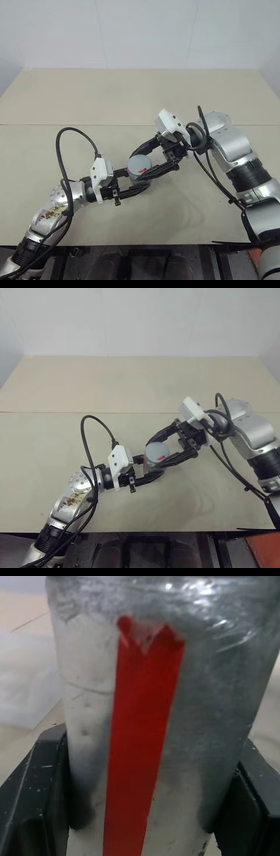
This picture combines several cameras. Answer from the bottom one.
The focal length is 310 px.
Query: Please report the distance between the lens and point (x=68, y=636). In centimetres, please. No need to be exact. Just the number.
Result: 6
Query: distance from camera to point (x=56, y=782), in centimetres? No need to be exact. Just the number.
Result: 7
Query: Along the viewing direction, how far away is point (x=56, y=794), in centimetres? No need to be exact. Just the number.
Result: 6
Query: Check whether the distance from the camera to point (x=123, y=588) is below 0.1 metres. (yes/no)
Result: yes
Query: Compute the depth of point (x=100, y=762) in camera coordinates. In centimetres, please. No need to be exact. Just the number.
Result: 6
